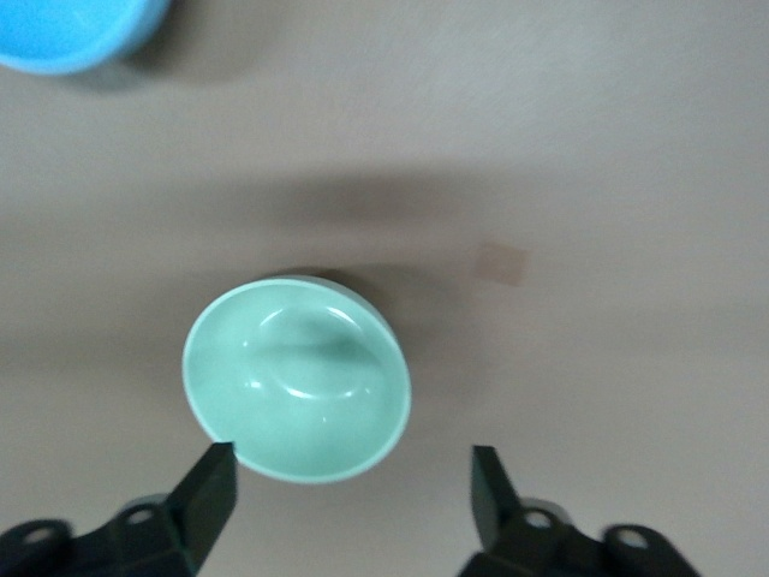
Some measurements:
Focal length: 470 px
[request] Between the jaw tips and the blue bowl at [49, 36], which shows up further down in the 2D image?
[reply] The jaw tips are further down in the 2D image.
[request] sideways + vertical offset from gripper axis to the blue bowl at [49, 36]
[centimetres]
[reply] It's 16.8 centimetres left and 18.4 centimetres up.
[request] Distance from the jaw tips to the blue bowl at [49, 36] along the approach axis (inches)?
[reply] 4.2 inches along the approach axis.
